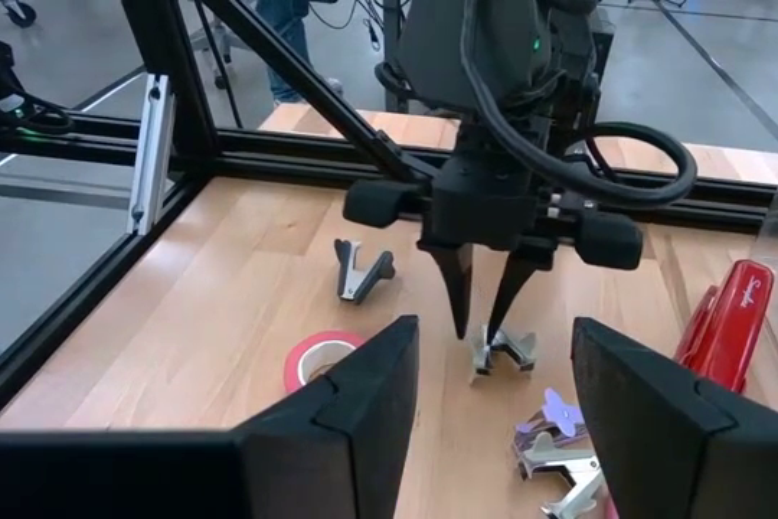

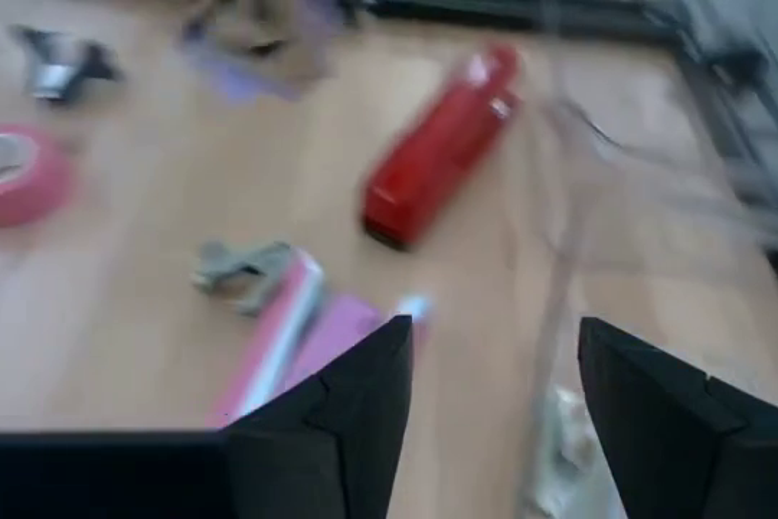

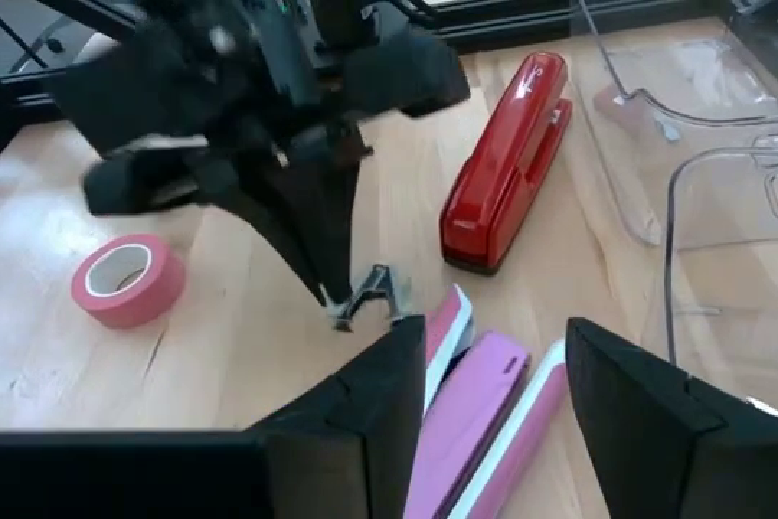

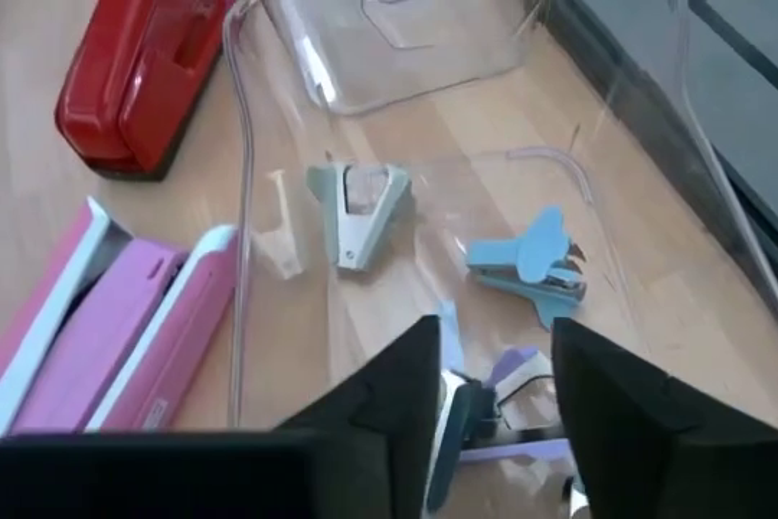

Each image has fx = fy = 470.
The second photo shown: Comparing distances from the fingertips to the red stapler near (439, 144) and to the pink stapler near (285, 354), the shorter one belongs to the pink stapler.
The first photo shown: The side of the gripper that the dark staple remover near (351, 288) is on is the left.
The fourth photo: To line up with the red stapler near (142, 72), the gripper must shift left.
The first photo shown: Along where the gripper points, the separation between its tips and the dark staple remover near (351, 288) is 250 mm.
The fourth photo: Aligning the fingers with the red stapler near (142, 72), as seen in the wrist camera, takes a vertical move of 61 mm up.
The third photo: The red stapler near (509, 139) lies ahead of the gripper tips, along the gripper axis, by 206 mm.
